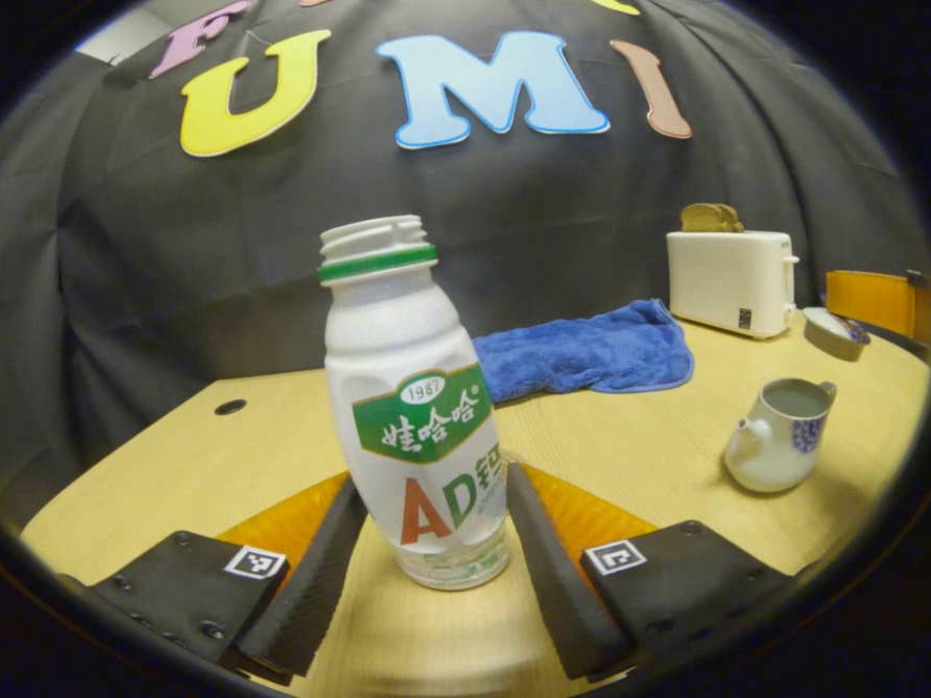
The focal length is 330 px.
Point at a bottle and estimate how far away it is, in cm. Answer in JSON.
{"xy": [415, 426], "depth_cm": 9.2}
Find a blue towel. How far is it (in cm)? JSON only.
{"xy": [616, 352], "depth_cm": 37.9}
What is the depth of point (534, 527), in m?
0.092
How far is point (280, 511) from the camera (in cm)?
10.1
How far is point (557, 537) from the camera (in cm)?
8.0
